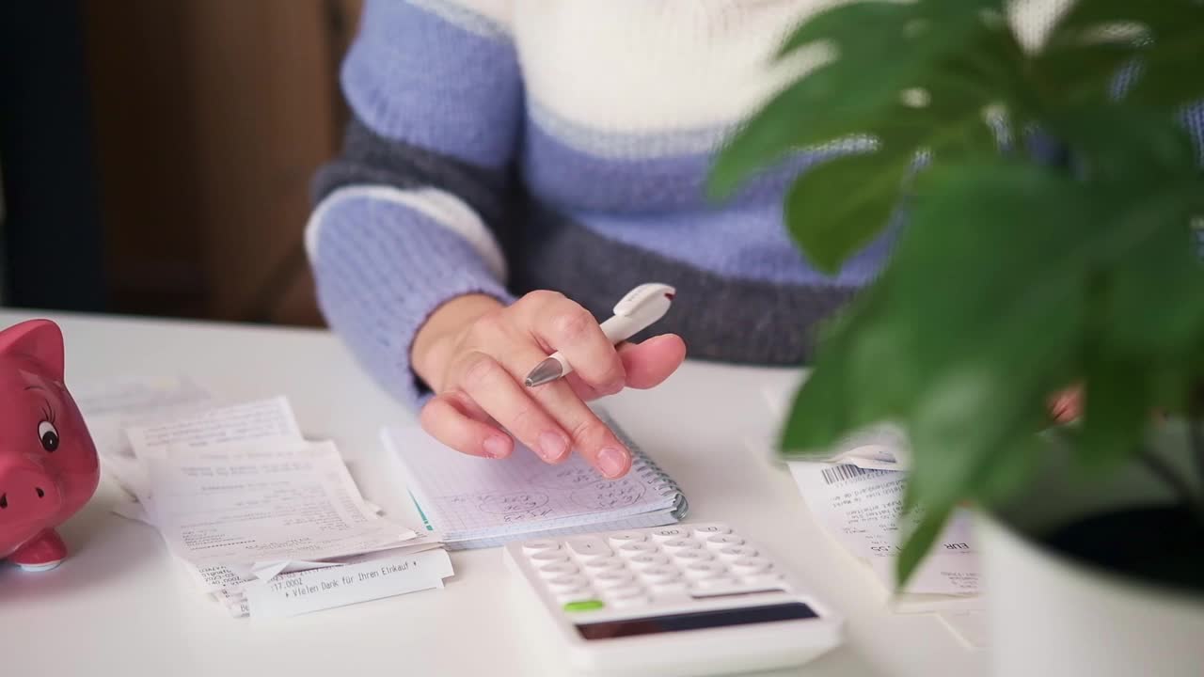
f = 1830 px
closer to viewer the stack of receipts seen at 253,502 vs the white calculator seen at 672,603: The white calculator
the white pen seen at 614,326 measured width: 12 millimetres
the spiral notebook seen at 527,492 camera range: 818 millimetres
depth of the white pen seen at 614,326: 844 millimetres
